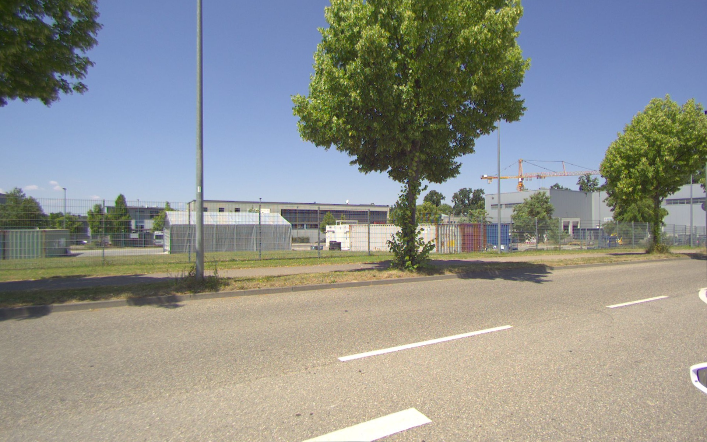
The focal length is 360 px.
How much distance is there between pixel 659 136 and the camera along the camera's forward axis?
17098 mm

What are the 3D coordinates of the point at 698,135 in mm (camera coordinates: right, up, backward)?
(15537, 3847, -16445)

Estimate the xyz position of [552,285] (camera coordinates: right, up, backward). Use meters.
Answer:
(4.81, -1.45, -8.90)

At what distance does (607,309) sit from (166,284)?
322 inches

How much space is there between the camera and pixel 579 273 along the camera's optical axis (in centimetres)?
1102

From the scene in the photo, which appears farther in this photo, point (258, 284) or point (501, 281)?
point (501, 281)

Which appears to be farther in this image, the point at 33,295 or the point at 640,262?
the point at 640,262

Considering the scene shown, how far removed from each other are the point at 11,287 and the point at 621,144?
2275cm

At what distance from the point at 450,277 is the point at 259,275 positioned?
16.3 feet

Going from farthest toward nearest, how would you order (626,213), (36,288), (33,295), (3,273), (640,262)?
(626,213), (640,262), (3,273), (36,288), (33,295)

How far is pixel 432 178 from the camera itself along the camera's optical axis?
502 inches

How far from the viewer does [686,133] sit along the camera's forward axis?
16956 mm

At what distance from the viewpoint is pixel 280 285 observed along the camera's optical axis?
768 centimetres

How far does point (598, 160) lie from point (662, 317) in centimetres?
1587

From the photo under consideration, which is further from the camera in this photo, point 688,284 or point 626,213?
point 626,213

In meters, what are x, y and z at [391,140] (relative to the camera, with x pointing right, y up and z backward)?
(0.95, 2.10, -9.59)

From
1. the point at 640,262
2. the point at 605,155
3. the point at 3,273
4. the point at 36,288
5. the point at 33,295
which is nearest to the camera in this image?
the point at 33,295

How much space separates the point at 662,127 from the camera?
56.6ft

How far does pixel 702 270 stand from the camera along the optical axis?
12.0m

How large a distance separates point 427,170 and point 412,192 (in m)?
1.87

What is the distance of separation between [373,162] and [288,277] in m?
4.81

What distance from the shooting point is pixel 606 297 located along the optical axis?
7.69 m

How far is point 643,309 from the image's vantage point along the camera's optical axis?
6.50 meters
